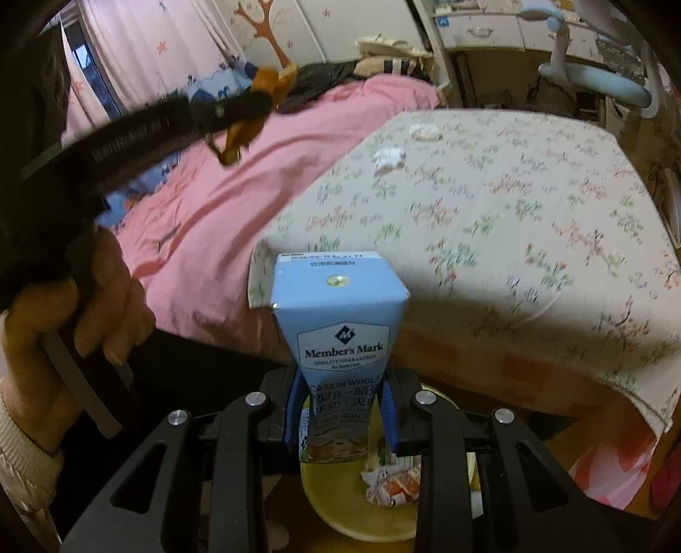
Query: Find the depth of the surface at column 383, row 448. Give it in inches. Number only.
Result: 17.7
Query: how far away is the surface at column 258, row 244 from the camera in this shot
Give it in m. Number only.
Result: 0.331
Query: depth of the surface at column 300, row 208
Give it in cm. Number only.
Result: 34.0
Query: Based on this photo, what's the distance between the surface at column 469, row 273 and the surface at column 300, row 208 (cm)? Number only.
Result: 23.9
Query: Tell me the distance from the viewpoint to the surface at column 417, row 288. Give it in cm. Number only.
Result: 20.8
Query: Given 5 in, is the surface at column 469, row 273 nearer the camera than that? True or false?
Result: false
